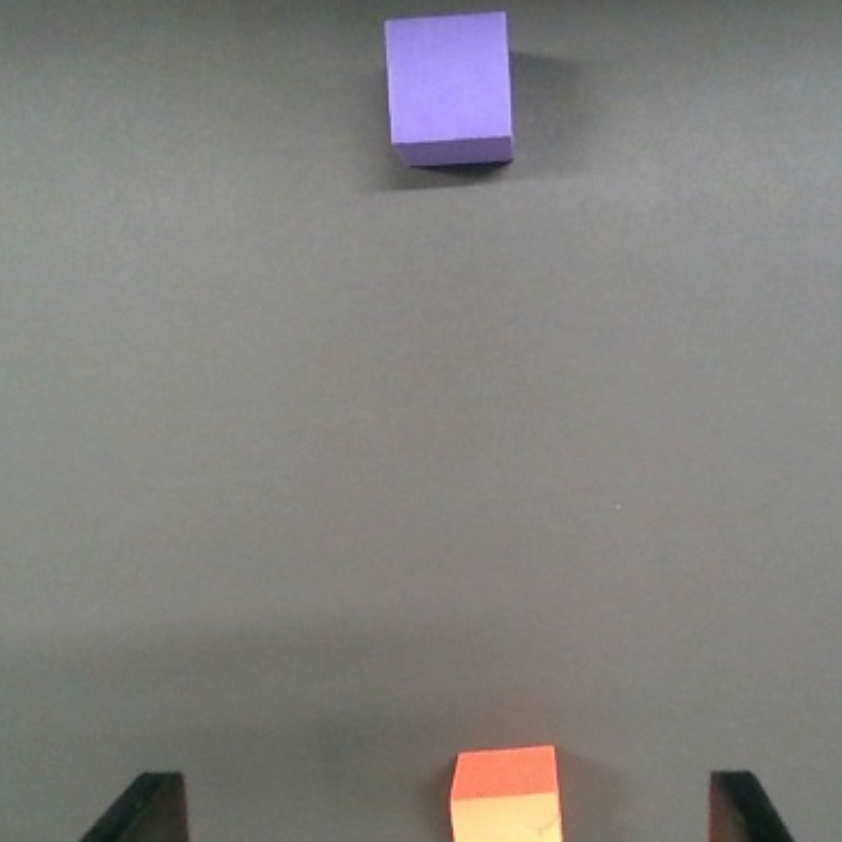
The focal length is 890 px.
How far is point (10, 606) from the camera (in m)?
0.56
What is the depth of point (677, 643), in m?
0.54
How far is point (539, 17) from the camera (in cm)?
49.2
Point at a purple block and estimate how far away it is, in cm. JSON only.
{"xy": [445, 60], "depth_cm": 44.4}
